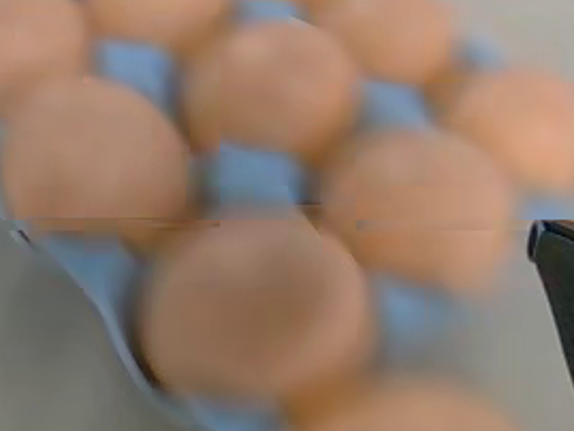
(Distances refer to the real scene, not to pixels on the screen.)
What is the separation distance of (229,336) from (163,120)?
60 millimetres

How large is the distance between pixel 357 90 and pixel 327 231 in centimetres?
5.0

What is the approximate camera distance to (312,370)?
144mm

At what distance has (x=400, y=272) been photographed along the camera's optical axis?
0.570ft

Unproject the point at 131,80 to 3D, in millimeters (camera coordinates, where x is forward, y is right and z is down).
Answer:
(207, -39, -34)

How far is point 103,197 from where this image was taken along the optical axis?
0.550ft

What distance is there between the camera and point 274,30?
0.208 metres

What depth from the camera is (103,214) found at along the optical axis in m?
0.167

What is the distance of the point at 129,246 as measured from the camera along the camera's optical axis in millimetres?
165

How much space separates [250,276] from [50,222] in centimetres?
4.4

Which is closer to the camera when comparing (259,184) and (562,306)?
(562,306)

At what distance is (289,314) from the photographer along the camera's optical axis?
0.148 metres

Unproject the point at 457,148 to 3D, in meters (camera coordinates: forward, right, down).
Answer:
(0.188, 0.037, -0.015)

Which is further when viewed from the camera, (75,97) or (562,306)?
(75,97)

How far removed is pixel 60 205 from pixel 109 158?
0.046 ft

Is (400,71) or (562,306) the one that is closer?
(562,306)

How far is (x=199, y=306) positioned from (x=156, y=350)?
1.1 centimetres

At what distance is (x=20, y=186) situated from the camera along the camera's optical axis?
16.9cm

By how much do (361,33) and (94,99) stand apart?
0.088 meters

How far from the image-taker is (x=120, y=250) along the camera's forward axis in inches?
6.45

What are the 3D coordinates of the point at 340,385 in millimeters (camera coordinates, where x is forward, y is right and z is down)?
(147, 9, 29)
